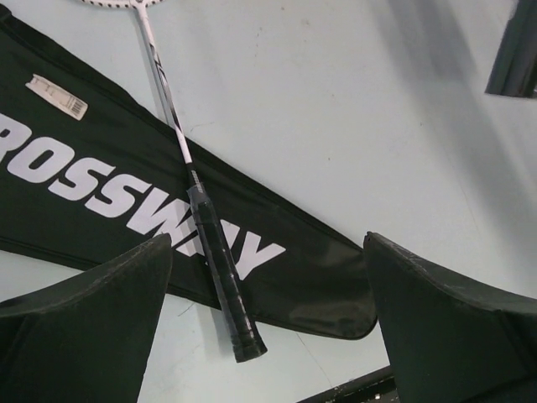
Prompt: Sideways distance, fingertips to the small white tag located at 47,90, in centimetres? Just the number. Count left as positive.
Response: 23.8

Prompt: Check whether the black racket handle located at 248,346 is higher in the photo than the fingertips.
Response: no

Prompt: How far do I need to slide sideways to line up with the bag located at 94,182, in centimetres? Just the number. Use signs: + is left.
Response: 18.2

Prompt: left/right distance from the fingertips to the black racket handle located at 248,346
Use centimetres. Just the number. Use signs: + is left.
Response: 1.9

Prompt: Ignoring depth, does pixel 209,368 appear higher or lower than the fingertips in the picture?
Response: lower

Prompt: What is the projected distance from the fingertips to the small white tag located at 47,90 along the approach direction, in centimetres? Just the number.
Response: 23.5

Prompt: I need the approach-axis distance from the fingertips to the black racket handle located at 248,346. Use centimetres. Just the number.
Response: 0.8

